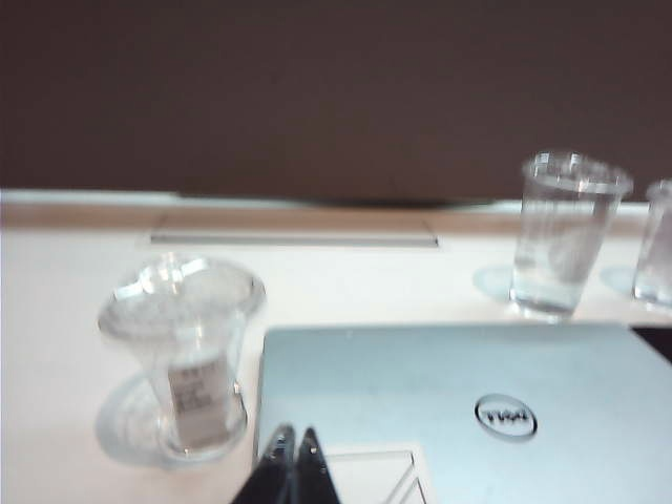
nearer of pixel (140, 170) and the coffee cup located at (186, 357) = coffee cup located at (186, 357)
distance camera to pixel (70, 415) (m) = 0.326
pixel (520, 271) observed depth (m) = 0.480
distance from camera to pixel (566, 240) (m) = 0.436
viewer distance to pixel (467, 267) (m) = 0.579
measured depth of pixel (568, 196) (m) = 0.417
